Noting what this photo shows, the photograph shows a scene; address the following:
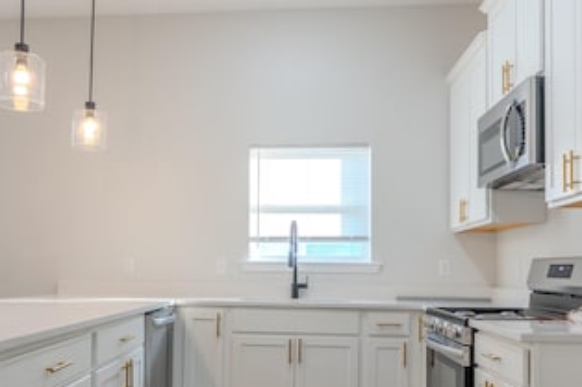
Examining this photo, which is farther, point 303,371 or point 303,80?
point 303,80

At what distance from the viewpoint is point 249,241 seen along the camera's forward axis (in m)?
3.99

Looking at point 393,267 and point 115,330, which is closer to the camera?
point 115,330

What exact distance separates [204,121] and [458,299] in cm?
221

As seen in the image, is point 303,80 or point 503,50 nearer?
point 503,50

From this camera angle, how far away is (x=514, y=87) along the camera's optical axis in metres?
2.85

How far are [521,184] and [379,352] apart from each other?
48.9 inches

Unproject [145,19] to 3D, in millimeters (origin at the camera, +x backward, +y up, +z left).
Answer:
(-4228, 1284, 1105)

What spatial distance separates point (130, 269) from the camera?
397 cm

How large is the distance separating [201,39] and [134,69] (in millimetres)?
545

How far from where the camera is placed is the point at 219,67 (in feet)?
13.7

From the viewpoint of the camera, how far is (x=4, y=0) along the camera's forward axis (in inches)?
157

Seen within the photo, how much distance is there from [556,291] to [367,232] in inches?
57.3

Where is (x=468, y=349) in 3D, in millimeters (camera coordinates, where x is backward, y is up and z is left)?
(-2452, -700, -780)

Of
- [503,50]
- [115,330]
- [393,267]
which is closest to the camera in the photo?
[115,330]

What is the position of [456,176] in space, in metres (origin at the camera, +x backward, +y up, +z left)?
(-3.84, 0.09, -1.10)

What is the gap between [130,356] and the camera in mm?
2447

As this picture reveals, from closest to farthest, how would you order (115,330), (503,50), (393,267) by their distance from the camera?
1. (115,330)
2. (503,50)
3. (393,267)

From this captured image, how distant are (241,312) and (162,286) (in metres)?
0.86

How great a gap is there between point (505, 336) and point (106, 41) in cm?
349

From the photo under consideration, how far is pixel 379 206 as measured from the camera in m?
4.01

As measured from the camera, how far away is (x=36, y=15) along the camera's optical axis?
4.22 m

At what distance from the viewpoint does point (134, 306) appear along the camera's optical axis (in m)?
2.58
